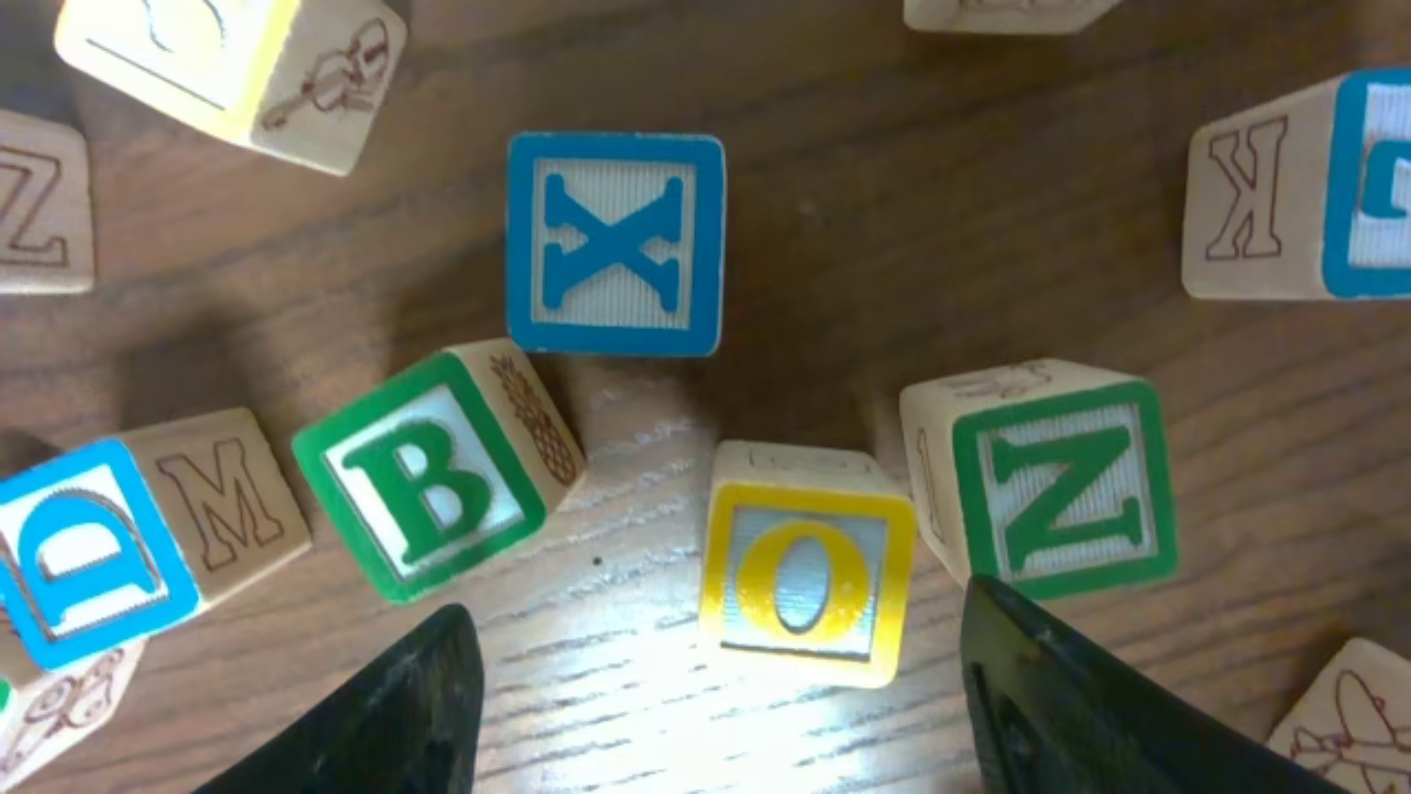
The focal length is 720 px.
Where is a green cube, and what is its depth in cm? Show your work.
Pixel: (428, 462)
Edge pixels: (338, 526), (552, 406)
Size in the image = sqrt((552 - 338)^2 + (526 - 406)^2) = 245 px
Physical size: about 3.8 cm
Distance = focal length * physical size / size in the image = 720 * 3.8 / 245 = 11.2 cm
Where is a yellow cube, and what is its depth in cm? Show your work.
Pixel: (805, 576)
Edge pixels: (706, 554), (908, 575)
Size in the image = sqrt((908 - 706)^2 + (575 - 554)^2) = 203 px
Physical size: about 2.9 cm
Distance = focal length * physical size / size in the image = 720 * 2.9 / 203 = 10.3 cm
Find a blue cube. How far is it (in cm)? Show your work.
Pixel: (614, 279)
Edge pixels: (614, 353), (617, 135)
Size in the image = sqrt((617 - 614)^2 + (353 - 135)^2) = 218 px
Physical size: about 3.0 cm
Distance = focal length * physical size / size in the image = 720 * 3.0 / 218 = 9.9 cm
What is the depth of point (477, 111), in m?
0.127
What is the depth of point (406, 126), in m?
0.128
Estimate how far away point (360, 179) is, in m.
0.130
